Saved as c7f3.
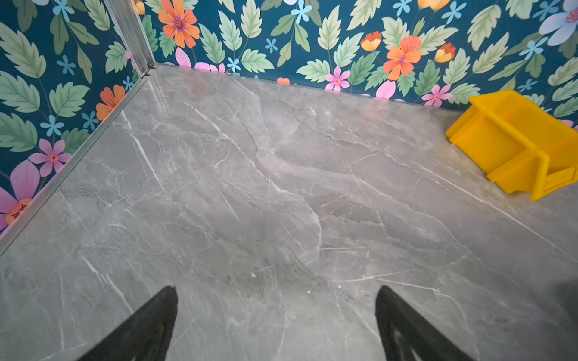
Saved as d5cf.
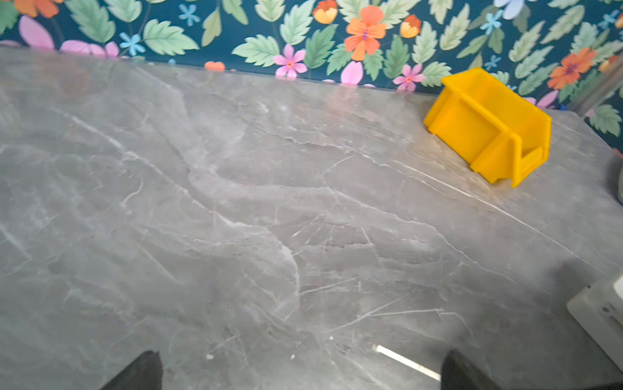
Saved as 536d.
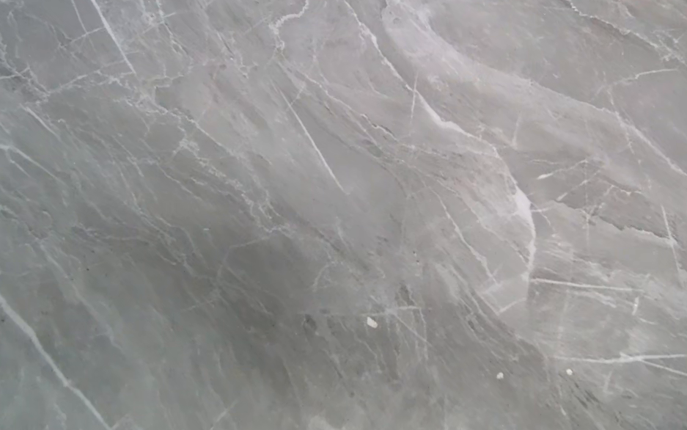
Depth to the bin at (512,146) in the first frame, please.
~32.9 centimetres
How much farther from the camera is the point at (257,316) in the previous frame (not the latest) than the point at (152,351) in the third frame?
3.5 centimetres
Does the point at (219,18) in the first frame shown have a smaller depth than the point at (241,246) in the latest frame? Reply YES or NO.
NO
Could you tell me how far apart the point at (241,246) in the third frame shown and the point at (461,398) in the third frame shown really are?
~12.9 centimetres
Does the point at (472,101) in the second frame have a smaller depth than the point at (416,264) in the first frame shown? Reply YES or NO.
NO
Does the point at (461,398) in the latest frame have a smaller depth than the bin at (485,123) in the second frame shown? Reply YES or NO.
YES
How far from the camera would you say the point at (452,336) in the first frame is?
~23.5 centimetres
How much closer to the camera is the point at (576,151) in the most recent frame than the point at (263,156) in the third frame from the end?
4.7 centimetres
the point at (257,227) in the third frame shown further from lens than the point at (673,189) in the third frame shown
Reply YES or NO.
NO
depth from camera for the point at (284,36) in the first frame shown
~44.4 centimetres
